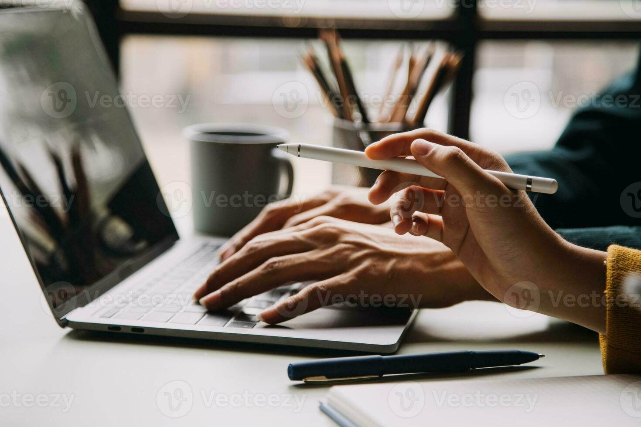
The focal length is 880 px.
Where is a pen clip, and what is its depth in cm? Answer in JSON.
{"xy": [338, 380], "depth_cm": 51.7}
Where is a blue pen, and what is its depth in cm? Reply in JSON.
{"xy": [404, 364], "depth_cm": 51.5}
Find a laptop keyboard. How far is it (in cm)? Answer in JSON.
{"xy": [180, 293], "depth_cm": 61.5}
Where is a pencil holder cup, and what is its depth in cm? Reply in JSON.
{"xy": [359, 143], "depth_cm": 77.1}
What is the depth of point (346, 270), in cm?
60.4
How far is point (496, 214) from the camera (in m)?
0.532
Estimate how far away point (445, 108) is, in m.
1.059
